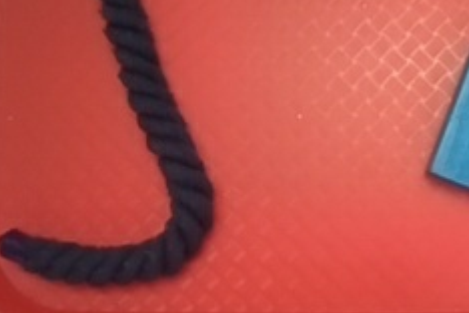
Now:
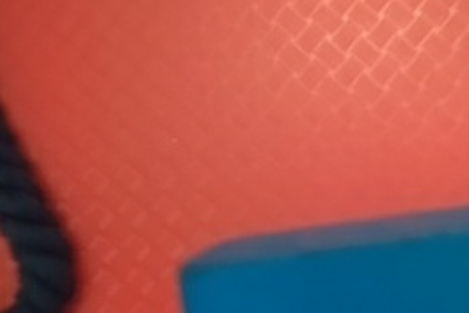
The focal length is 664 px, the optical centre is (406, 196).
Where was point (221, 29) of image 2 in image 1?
[341, 36]
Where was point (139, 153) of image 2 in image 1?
[270, 124]
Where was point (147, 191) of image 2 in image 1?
[274, 153]
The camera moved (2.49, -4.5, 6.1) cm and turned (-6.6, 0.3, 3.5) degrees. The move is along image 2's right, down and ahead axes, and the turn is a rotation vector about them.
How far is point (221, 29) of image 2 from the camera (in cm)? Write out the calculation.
In image 1: (341, 36)
Lens distortion: small
Without the rotation = (341, 36) rotated by (6.6, -0.3, -3.5) degrees = (323, -43)
Shift in x = 323 - 221 = 102 px
Pixels from centre = 323 - 406 = -83 px
Depth = (focal length * move right - pixels from centre * move ahead) / shift = (664 * 2.49 - (-83) * 6.1) / 102 = (1653.36 - (-506.3)) / 102 = 2159.66 / 102 = 21.2 cm
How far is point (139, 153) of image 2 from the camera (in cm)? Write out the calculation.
In image 1: (270, 124)
Lens distortion: small
Without the rotation = (270, 124) rotated by (6.6, -0.3, -3.5) degrees = (257, 54)
Shift in x = 257 - 139 = 118 px
Pixels from centre = 257 - 406 = -149 px
Depth = (focal length * move right - pixels from centre * move ahead) / shift = (664 * 2.49 - (-149) * 6.1) / 118 = (1653.36 - (-908.9)) / 118 = 2562.26 / 118 = 21.7 cm
